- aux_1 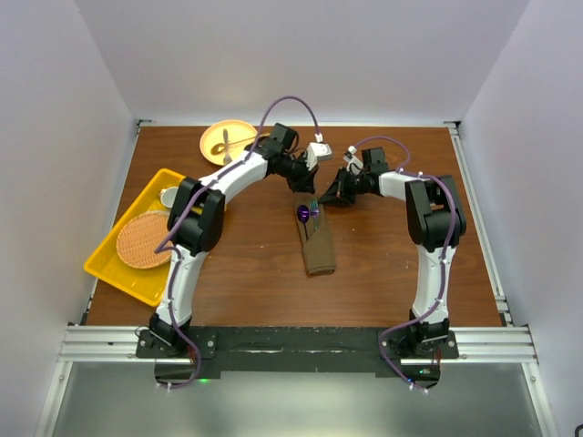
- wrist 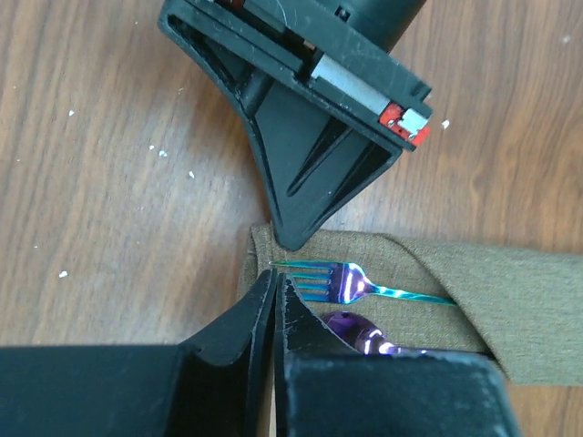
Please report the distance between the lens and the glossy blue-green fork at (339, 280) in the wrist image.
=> 194 mm
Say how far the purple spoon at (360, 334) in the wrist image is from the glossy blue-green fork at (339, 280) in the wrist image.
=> 31 mm
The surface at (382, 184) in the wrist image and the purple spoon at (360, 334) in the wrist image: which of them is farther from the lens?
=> the surface at (382, 184) in the wrist image
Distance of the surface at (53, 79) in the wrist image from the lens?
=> 190 mm
